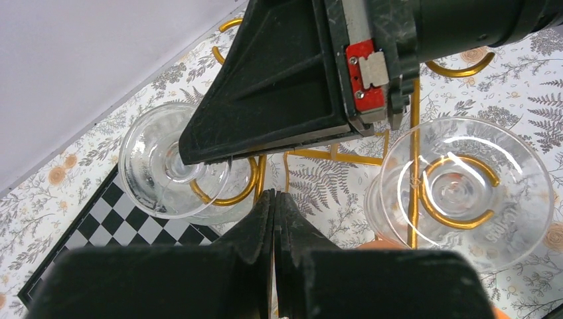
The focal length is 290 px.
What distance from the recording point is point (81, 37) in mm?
460

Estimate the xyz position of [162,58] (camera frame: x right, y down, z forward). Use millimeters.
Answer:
(-248, -213, 584)

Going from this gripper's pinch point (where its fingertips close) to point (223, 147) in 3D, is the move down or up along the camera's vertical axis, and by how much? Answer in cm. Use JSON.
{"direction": "up", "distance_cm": 2.5}

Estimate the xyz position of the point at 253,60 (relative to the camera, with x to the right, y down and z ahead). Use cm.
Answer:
(-1.2, -4.1, 11.4)

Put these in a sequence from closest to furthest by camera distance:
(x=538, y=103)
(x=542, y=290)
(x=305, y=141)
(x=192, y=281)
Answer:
(x=192, y=281)
(x=305, y=141)
(x=542, y=290)
(x=538, y=103)

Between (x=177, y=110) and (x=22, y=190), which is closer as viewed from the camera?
(x=177, y=110)

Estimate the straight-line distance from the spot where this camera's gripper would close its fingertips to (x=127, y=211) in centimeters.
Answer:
46.0

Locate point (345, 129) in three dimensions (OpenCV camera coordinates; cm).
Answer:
(2.2, -1.2, 9.9)

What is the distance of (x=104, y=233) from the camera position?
20.02 inches

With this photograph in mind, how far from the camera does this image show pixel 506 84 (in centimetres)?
44.9

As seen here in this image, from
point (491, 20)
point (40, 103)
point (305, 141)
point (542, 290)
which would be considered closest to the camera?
point (491, 20)

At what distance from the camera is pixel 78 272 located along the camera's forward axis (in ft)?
0.103

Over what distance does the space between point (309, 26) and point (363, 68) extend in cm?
3.5

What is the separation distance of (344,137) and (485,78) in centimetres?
46.9

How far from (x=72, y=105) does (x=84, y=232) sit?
0.802 feet

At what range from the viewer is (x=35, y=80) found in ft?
1.538

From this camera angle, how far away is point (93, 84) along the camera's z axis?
1.766 feet

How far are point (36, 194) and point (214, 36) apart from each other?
0.490 m

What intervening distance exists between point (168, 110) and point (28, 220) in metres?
0.647

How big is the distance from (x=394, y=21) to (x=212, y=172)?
0.343 feet

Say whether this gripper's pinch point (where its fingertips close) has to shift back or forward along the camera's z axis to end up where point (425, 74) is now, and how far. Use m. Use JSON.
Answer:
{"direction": "forward", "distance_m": 0.328}

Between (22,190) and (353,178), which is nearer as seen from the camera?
(353,178)

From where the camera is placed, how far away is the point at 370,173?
46.1 centimetres

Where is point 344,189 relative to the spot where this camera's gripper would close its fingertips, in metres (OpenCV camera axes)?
(0.103, 0.025, 0.314)

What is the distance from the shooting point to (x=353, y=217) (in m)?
0.452

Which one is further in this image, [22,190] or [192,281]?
[22,190]

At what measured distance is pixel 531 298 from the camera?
1.265 ft
